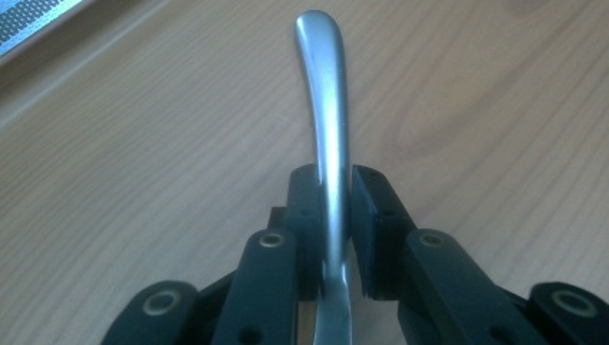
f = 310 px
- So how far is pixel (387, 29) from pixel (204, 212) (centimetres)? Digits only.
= 10.8
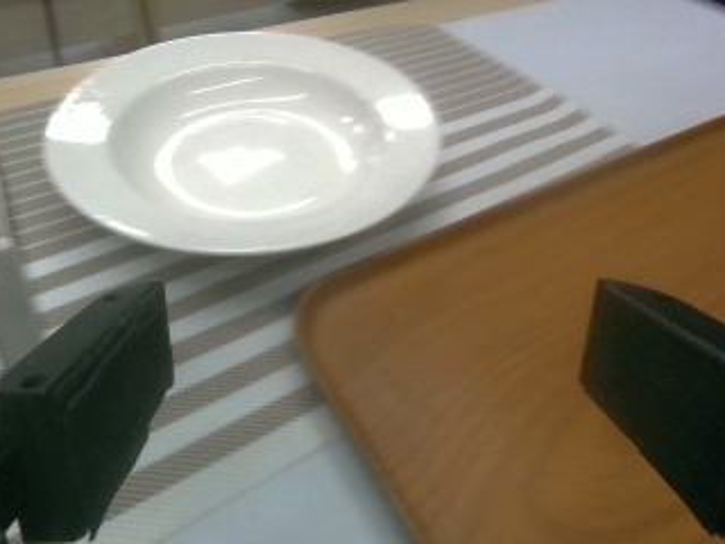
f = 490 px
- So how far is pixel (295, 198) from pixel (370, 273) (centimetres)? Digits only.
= 6.5
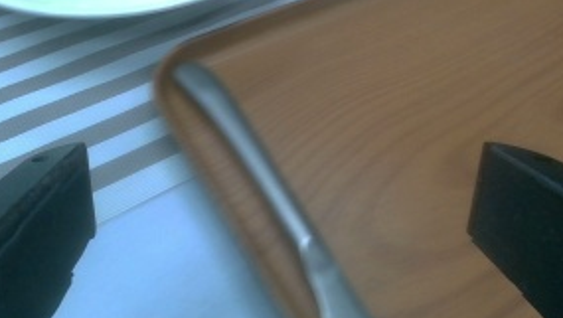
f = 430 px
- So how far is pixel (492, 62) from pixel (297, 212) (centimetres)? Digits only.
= 14.2
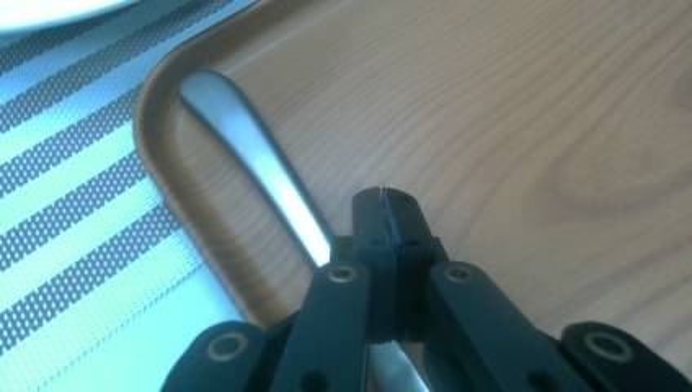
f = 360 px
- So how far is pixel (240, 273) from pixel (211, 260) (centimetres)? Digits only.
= 1.0
